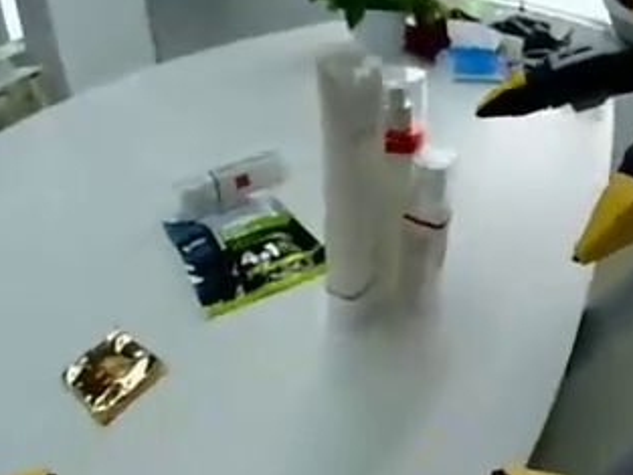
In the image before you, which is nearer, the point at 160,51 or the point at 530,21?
the point at 530,21

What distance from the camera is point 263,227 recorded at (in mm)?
401

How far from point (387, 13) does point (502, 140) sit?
0.55m

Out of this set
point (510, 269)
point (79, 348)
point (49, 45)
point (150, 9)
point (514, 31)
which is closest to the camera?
point (79, 348)

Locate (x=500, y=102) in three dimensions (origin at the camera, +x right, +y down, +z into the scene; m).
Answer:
(0.130, -0.097, 0.272)

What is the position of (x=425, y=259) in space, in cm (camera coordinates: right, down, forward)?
(7.3, 1.3, 28.0)

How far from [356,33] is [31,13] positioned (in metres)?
2.32

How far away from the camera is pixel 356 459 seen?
22.0 centimetres

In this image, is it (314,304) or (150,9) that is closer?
(314,304)

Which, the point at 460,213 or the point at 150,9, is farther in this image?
the point at 150,9

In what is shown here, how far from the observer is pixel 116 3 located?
2326 mm

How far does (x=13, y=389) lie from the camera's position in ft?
0.83

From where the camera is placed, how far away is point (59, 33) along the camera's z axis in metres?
2.09

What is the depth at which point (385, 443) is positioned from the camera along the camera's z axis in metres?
0.23

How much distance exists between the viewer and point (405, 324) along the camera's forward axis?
304 millimetres

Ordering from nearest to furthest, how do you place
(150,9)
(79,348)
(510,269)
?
(79,348)
(510,269)
(150,9)

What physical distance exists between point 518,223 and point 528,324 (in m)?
0.14

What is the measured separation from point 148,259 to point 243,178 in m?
0.14

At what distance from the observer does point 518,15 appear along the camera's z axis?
4.362 ft

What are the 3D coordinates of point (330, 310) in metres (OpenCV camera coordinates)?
(0.011, 0.054, 0.319)

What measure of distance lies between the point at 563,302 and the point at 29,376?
438 millimetres

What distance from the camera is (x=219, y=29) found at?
2.94 meters

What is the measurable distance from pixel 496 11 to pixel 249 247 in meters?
1.60
